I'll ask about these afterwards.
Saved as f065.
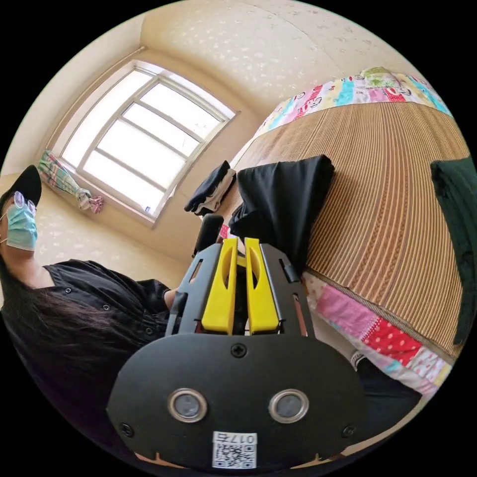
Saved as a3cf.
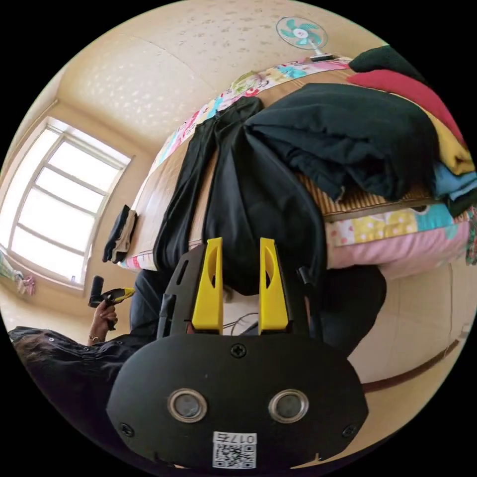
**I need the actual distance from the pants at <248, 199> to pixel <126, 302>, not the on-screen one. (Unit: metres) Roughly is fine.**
2.0 meters

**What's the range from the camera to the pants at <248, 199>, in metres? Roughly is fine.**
0.3 meters

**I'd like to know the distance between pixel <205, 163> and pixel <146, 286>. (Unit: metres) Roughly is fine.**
0.5 meters

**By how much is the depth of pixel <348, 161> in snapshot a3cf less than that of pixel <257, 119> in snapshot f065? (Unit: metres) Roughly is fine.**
1.4 meters

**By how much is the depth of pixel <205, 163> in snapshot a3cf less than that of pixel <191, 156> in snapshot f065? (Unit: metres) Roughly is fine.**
1.1 meters

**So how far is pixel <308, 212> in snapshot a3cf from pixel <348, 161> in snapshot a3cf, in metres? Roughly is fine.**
0.1 meters

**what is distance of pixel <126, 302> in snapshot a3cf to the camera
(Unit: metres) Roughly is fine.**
1.3 meters

